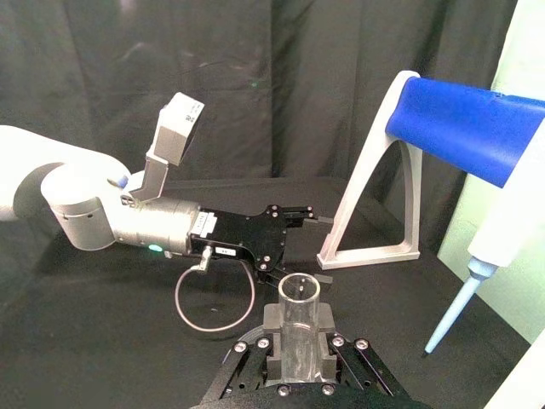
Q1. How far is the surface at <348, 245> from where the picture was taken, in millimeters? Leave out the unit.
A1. 562

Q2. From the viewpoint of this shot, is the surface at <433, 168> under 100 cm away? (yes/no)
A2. yes

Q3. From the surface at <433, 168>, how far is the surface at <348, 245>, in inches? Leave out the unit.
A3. 16

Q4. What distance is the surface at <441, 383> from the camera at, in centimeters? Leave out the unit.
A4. 34

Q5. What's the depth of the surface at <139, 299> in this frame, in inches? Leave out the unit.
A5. 17

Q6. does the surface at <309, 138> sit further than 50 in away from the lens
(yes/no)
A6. no

